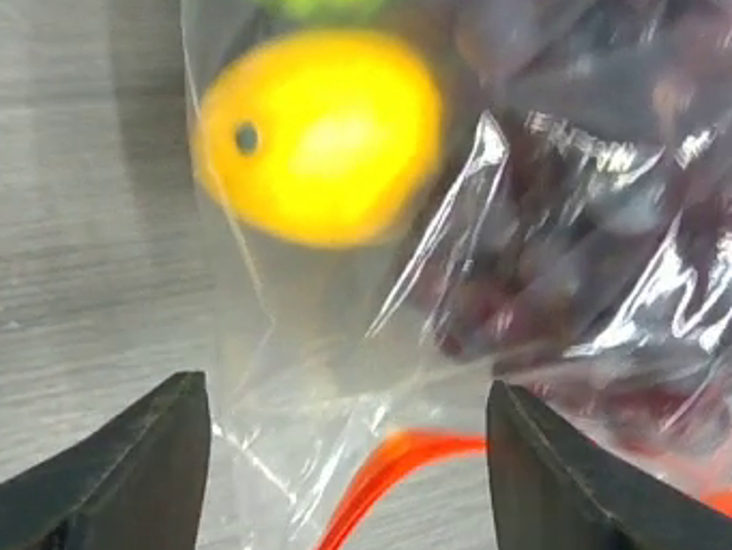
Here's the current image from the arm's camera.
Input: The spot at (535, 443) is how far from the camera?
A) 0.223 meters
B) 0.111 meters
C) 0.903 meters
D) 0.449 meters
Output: B
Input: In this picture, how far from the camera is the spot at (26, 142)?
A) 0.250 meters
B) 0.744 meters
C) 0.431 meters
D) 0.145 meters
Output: A
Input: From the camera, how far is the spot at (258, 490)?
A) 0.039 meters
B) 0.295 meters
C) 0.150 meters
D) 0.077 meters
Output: B
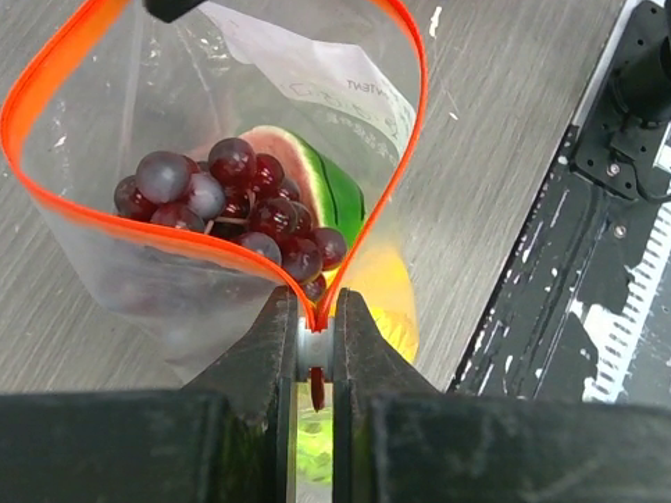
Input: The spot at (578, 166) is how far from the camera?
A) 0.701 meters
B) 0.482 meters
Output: B
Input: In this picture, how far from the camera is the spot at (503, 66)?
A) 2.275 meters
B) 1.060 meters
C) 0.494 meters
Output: C
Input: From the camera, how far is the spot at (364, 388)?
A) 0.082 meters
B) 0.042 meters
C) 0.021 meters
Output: A
